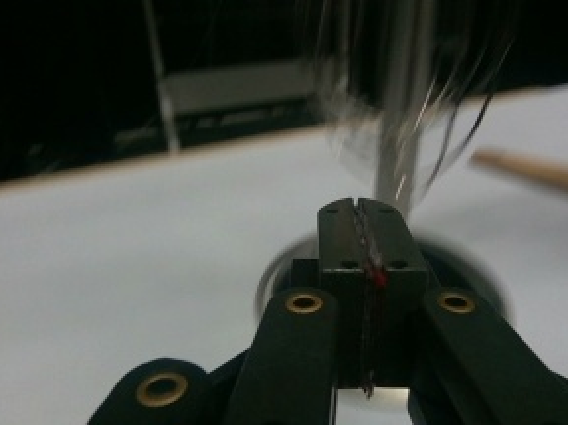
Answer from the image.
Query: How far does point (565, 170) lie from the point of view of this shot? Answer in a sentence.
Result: In this image, the depth of point (565, 170) is roughly 34.7 cm.
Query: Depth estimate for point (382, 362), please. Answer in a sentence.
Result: In camera coordinates, point (382, 362) has a depth of 8.1 cm.
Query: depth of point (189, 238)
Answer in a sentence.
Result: Relative to the camera, point (189, 238) sits at a depth of 31.8 cm.
